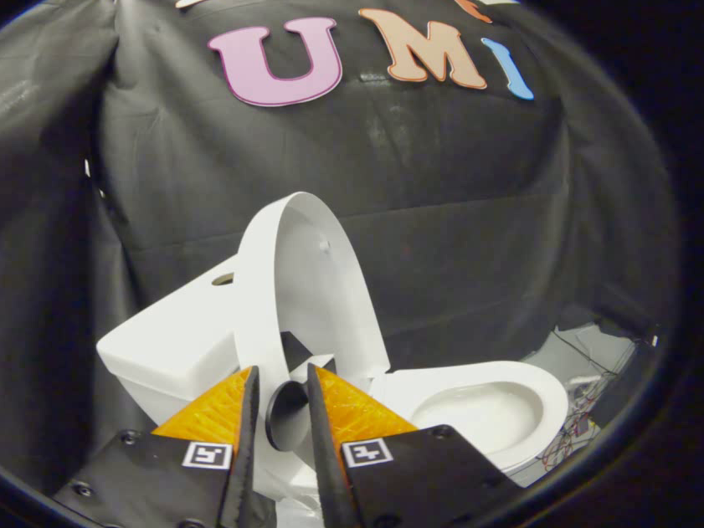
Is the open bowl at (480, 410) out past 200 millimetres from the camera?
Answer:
Yep
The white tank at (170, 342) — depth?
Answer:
Around 161 millimetres
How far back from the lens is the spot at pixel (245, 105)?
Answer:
Around 479 millimetres
